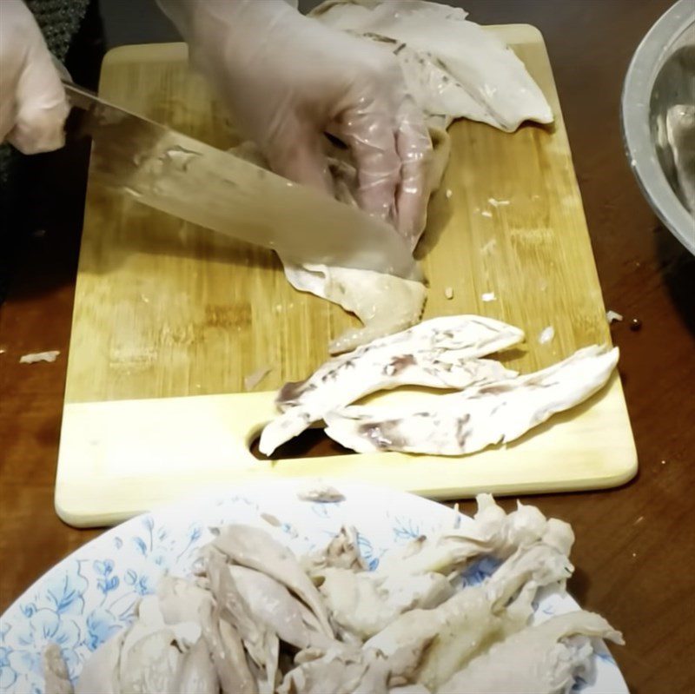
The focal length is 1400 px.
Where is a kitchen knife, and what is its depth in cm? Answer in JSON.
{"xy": [233, 194], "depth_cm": 66.1}
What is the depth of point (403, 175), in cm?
68.5
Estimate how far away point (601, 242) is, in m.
0.697
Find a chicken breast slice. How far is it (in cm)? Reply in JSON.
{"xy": [475, 410], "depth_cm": 62.3}
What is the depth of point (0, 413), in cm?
64.9
